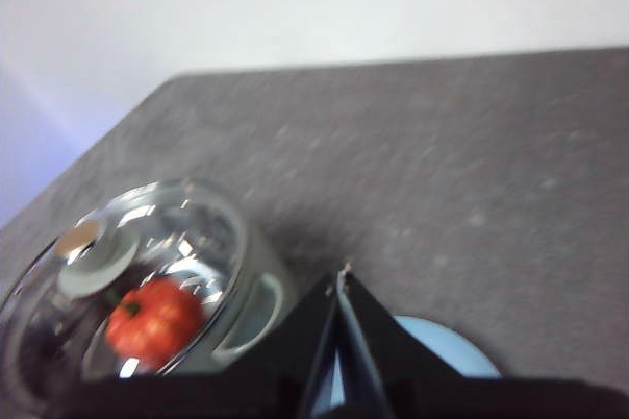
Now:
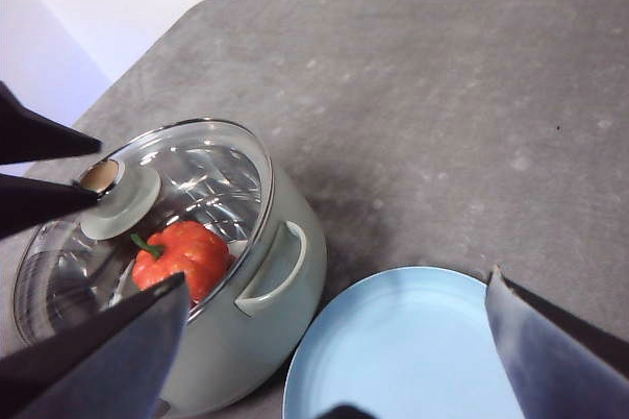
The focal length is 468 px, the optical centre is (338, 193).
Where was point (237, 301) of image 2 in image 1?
[215, 353]
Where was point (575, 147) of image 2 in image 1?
[524, 204]
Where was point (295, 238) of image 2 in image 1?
[269, 293]
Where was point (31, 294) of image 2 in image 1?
[3, 355]
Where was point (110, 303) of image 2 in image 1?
[79, 367]
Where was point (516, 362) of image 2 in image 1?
on the gripper
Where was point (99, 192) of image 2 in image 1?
[78, 251]
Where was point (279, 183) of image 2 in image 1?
[254, 242]
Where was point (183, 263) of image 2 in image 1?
[158, 321]
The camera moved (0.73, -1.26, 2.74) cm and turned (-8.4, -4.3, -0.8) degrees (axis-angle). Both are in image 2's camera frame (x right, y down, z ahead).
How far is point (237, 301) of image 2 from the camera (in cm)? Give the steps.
Match in image 1: (215, 353)
Lens distortion: small
Without the rotation = (215, 353) rotated by (8.4, 4.3, 0.8) degrees = (254, 276)
Disparity in y = 276 − 301 = -25 px
Pixels from centre = 276 − 193 = 83 px
Depth = (focal length × move down − pixels from centre × move ahead) ÷ disparity = (468 × (-1.26) − 83 × 2.74) ÷ (-25) = (-589.68 − 227.42) ÷ (-25) = -817.1 ÷ (-25) = 32.7 cm
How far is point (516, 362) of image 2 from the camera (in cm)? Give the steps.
Match in image 1: it moves with the camera, so can't triangulate
Depth ≈ 11.3 cm
